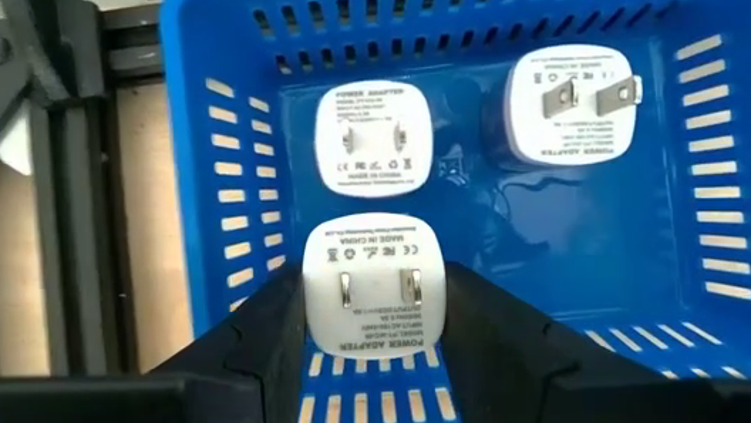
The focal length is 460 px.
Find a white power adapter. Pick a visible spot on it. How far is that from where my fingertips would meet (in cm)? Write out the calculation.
Where the fingertips would meet: at (367, 277), depth: about 11.0 cm
White power adapter: at (373, 291), depth: about 9.5 cm
Forward = object depth - fingertip depth = 9.5 - 11.0 = -1.5 cm
Right of the fingertips: about 0.0 cm
Down from the fingertips: about 0.0 cm
Distance = sqrt(forward^2 + right^2 + down^2) = sqrt((-1.5)^2 + 0.0^2 + 0.0^2) = 1.5 cm
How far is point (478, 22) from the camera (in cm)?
12.6
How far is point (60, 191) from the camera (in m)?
0.144
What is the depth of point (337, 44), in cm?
13.2
